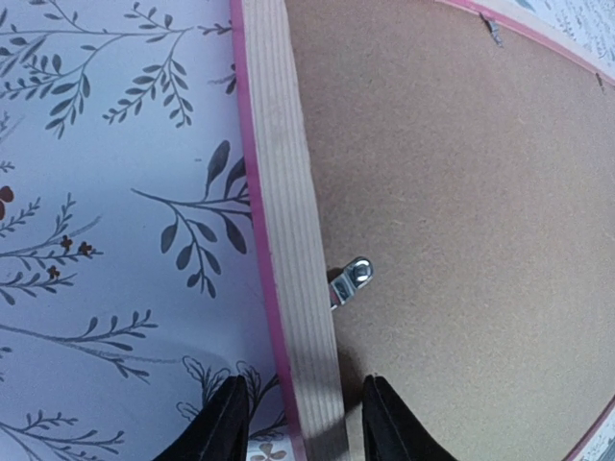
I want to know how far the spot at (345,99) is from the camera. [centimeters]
10.7 cm
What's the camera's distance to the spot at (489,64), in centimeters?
13.2 cm
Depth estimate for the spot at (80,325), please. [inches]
3.2 in
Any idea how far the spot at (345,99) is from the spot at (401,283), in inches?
2.6 in
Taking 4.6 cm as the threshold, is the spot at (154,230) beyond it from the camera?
yep
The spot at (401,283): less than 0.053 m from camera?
nope
